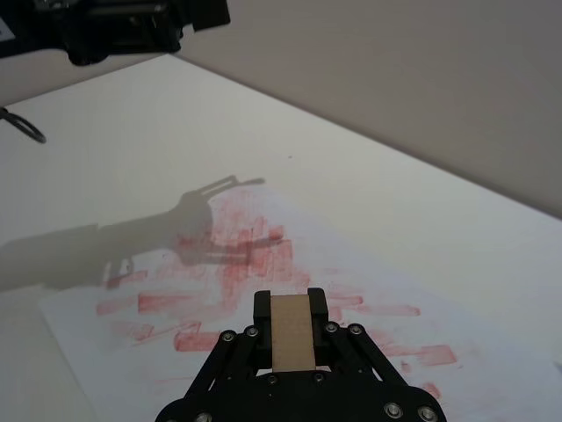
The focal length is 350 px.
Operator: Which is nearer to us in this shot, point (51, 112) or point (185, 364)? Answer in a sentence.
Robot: The nearer one is point (185, 364).
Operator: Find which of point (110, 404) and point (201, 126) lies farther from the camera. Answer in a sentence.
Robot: I think point (201, 126).
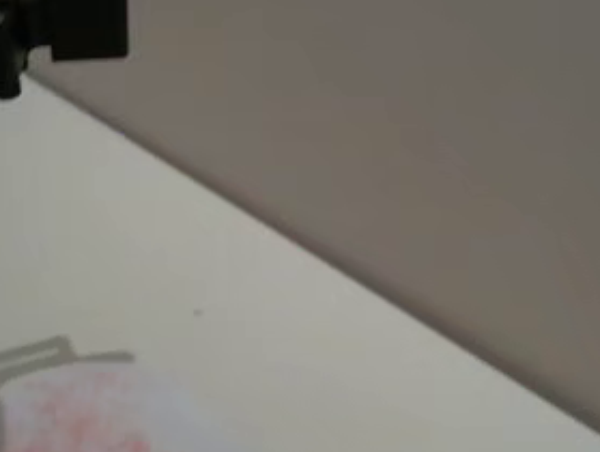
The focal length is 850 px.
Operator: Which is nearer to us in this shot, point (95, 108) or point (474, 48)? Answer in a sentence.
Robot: The nearer one is point (474, 48).
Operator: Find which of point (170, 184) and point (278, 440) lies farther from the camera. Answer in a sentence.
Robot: I think point (170, 184).
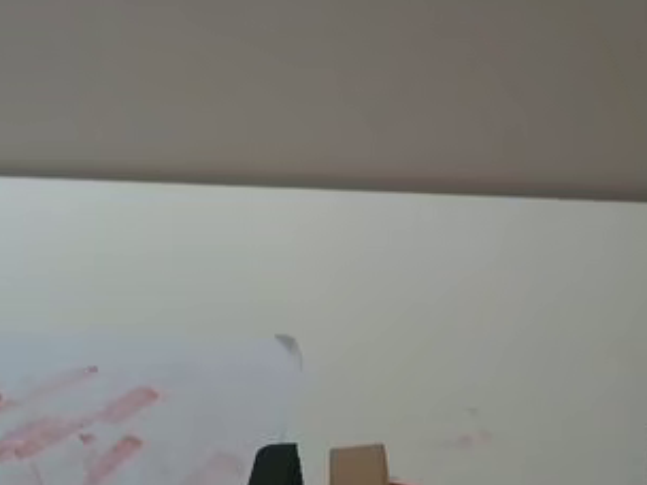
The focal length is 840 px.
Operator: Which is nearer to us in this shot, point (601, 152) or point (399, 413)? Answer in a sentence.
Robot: The nearer one is point (399, 413).
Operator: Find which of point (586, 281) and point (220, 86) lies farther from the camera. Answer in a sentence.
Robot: I think point (220, 86).
